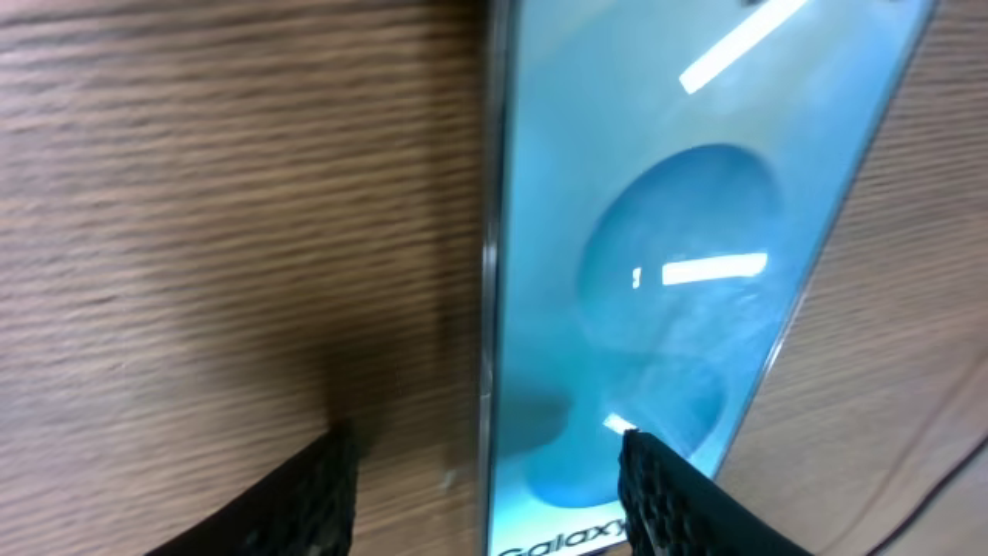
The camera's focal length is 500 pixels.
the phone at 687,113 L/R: right
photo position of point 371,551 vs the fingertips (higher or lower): lower
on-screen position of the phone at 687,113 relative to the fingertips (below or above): above
